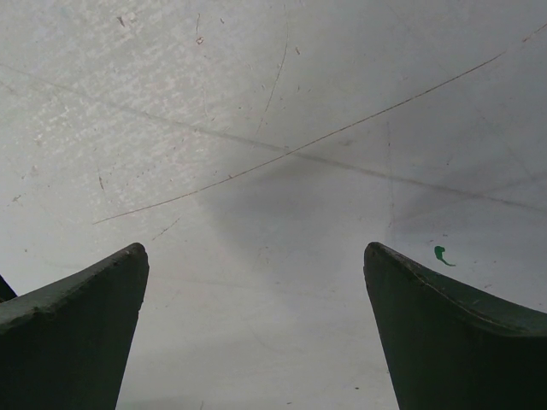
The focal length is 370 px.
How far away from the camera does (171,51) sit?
0.141m

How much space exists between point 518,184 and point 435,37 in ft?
0.209

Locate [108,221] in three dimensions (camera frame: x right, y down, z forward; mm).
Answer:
(-87, 9, 188)

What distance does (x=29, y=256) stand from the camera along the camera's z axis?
21.2cm

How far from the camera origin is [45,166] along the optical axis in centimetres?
17.9

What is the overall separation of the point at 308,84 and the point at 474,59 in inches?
2.18

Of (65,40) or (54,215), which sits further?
(54,215)

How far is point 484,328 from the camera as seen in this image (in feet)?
0.235

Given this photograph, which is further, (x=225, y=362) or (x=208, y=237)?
(x=225, y=362)

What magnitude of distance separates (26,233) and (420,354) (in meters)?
0.210

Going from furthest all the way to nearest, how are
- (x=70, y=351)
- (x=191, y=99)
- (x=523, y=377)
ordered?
(x=191, y=99) > (x=70, y=351) > (x=523, y=377)

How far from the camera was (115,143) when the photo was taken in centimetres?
16.6

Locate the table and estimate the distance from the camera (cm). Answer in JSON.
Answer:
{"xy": [273, 128], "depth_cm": 14.8}

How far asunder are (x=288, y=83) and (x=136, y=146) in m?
0.075

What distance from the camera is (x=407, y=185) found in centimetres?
15.0

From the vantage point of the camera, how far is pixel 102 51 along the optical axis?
0.481 feet

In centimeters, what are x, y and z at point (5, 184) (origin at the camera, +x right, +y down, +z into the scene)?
(-14.5, -1.1, 19.0)

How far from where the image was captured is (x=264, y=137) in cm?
15.1
